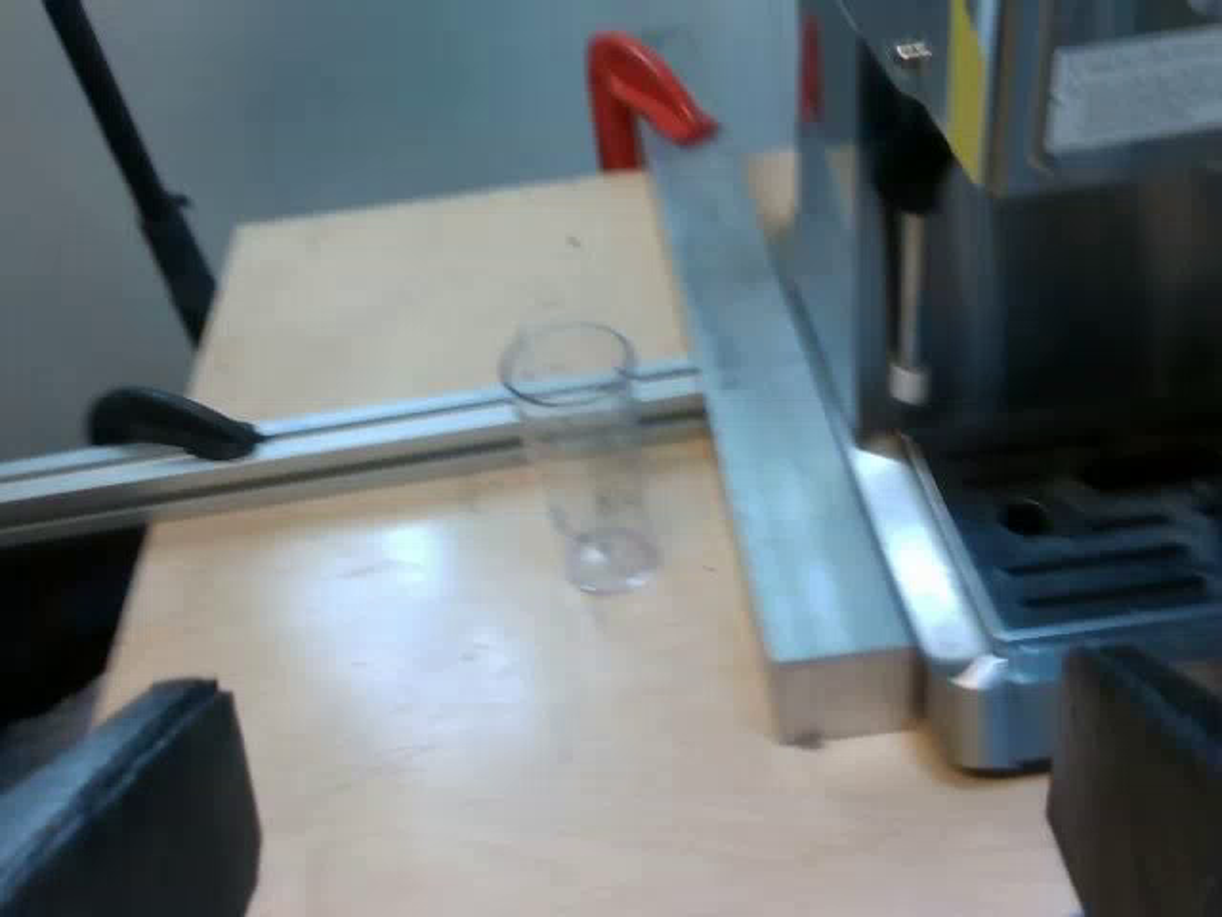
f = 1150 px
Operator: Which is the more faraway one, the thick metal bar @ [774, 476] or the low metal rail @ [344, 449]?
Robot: The low metal rail
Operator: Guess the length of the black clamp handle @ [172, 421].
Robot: 0.09 m
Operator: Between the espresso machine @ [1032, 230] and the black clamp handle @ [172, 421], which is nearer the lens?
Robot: The espresso machine
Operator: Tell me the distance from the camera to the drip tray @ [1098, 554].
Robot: 0.42 m
